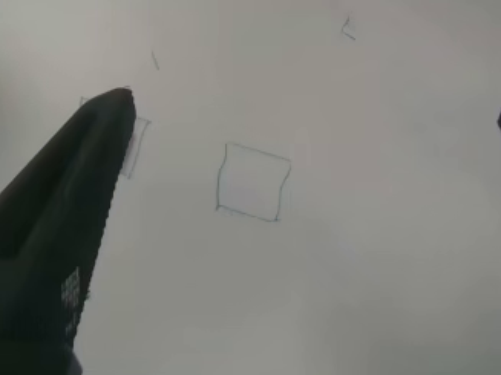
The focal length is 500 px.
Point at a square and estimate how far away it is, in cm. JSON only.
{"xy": [253, 176], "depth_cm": 36.8}
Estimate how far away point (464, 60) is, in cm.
39.2
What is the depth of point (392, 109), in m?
0.383
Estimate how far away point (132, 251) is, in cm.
35.4
